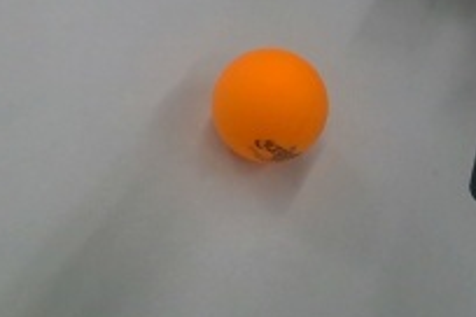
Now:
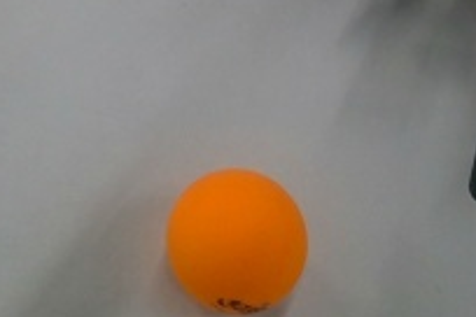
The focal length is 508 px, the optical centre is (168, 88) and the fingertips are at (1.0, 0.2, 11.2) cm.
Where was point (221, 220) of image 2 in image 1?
[260, 78]
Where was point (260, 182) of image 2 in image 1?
[289, 57]
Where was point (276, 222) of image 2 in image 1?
[304, 82]
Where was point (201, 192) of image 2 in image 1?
[243, 62]
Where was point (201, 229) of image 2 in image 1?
[244, 86]
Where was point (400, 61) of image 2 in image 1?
out of view
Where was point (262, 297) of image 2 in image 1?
[291, 141]
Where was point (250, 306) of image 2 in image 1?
[281, 148]
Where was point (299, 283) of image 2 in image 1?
[322, 137]
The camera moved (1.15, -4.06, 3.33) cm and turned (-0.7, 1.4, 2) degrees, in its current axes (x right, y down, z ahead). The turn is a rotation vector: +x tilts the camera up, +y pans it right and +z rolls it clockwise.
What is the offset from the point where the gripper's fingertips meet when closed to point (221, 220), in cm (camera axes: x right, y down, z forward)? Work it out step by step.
In image 1: (260, 78)
Lens distortion: small
Corrected for the turn = (260, 78) rotated by (0.7, -1.4, -2) degrees = (247, 69)
Shift in y = 69 − 220 = -151 px
Pixels from centre = 69 − 88 = -19 px
Depth = (focal length × move down − pixels from centre × move ahead) / shift = (508 × (-4.06) − (-19) × 3.33) / (-151) = (-2062.48 − (-63.27)) / (-151) = -1999.21 / (-151) = 13.2 cm
Right of the camera = (x − centre x) × depth / focal length = (221 − 168) × 13.2 / 508 = 1.4 cm
Down from the camera = (y − centre y) × depth / focal length = (220 − 88) × 13.2 / 508 = 3.4 cm
Offset = (right, down, depth) − fingertips = (1.4, 3.4, 13.2) − (1.0, 0.2, 11.2) = (0.4, 3.2, 2.0) cm
Between the fingers? no
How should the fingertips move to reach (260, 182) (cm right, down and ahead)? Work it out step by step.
In image 1: (289, 57)
Lens distortion: small
Corrected for the turn = (289, 57) rotated by (0.7, -1.4, -2) degrees = (275, 47)
Shift in y = 47 − 182 = -135 px
Pixels from centre = 47 − 88 = -41 px
Depth = (focal length × move down − pixels from centre × move ahead) / shift = (508 × (-4.06) − (-41) × 3.33) / (-135) = (-2062.48 − (-136.53)) / (-135) = -1925.95 / (-135) = 14.3 cm
Right of the camera = (x − centre x) × depth / focal length = (260 − 168) × 14.3 / 508 = 2.6 cm
Down from the camera = (y − centre y) × depth / focal length = (182 − 88) × 14.3 / 508 = 2.6 cm
Offset = (right, down, depth) − fingertips = (2.6, 2.6, 14.3) − (1.0, 0.2, 11.2) = (1.6, 2.4, 3.1) cm
Between the fingers? no
